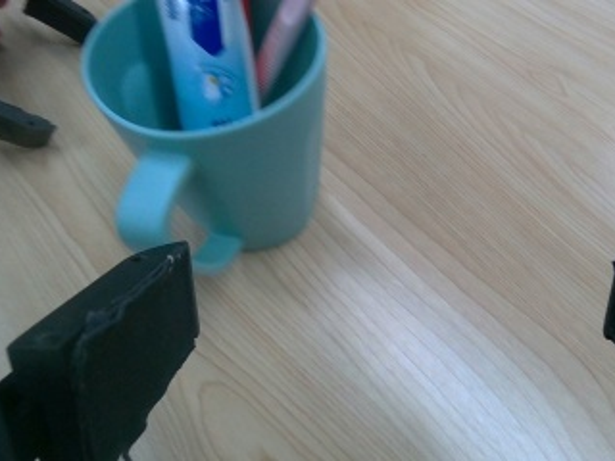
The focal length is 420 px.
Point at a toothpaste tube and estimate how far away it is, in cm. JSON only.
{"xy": [202, 24], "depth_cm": 14.4}
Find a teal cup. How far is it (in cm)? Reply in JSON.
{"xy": [235, 171], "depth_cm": 15.4}
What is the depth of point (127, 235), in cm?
13.5
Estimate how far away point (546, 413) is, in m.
0.188
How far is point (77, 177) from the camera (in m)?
0.243
